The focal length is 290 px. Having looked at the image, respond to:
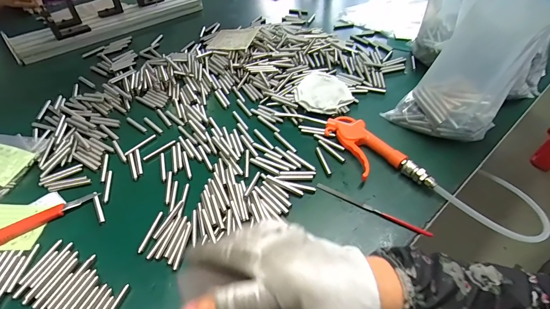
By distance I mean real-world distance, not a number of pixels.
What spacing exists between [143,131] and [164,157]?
0.086m

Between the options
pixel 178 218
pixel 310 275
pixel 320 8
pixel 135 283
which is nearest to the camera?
pixel 310 275

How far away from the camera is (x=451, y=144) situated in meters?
0.467

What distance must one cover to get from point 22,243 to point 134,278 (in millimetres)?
168

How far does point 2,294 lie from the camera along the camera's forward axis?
0.328 meters

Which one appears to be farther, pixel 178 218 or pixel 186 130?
pixel 186 130

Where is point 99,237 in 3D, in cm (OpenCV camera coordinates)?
(-22.7, 10.7, 37.8)

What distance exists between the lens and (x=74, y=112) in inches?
21.31

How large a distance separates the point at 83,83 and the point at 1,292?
43.9 centimetres

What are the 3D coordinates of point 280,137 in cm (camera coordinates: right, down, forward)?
(1.0, -2.9, 49.1)

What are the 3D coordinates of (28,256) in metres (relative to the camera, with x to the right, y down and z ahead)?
(-0.302, 0.126, 0.359)

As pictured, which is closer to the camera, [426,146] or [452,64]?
[426,146]

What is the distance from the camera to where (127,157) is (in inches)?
18.57

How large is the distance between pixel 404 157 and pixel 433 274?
22.7 cm

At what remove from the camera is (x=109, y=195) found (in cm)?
42.2

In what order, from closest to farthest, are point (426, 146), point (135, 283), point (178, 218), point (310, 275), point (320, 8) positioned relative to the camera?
point (310, 275), point (135, 283), point (178, 218), point (426, 146), point (320, 8)

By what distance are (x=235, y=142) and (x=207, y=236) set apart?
173 mm

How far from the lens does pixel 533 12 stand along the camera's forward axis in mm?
331

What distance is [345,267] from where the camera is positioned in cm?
22.2

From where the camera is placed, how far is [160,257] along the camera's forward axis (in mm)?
354

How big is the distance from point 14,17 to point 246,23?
78.2 centimetres

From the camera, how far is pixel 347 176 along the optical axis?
17.46 inches

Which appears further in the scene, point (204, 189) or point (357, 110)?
point (357, 110)
